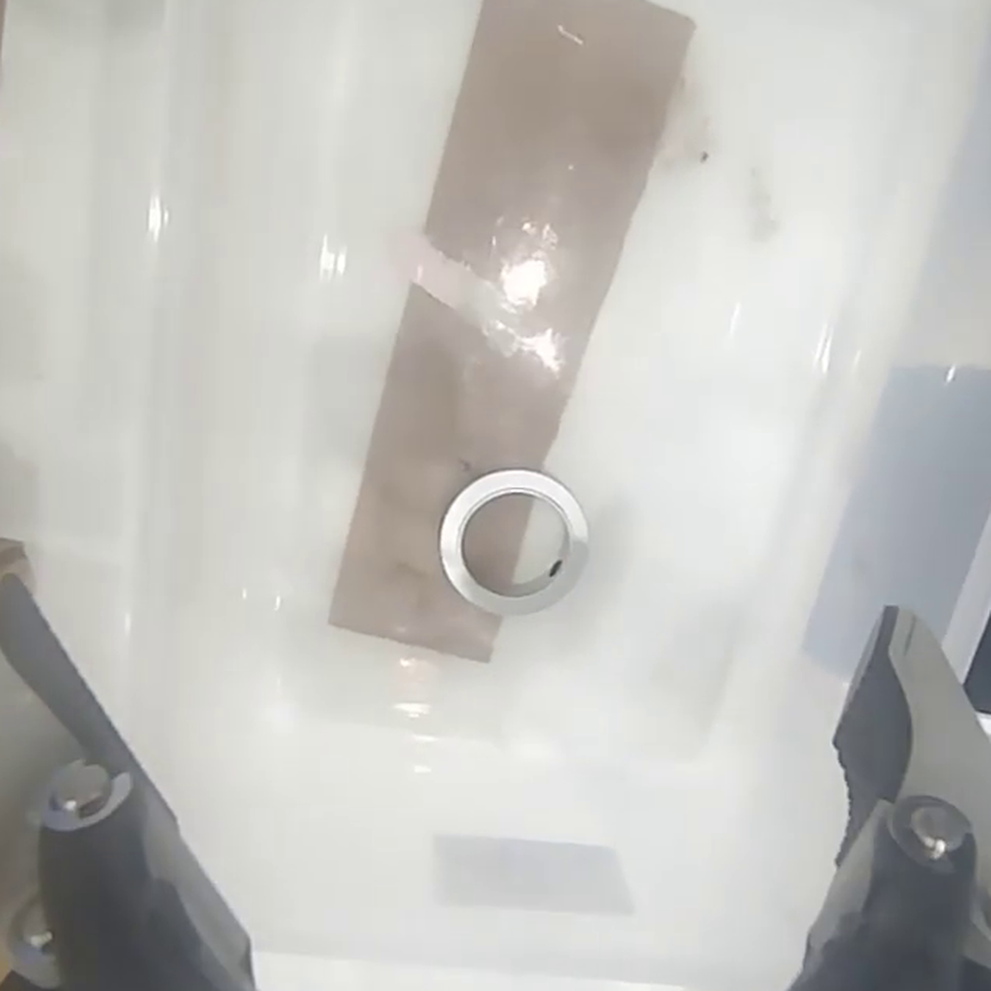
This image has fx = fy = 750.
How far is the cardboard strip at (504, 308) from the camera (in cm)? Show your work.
Physical size ≈ 5.9 cm
Edge pixels: (412, 284), (592, 331)
Apparent size = √((592 − 412)² + (331 − 284)²) = 186 px
Depth = focal length × physical size / apparent size = 750 × 5.9 / 186 = 23.8 cm
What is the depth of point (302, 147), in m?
0.220
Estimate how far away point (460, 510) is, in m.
0.243
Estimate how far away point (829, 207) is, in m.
0.234
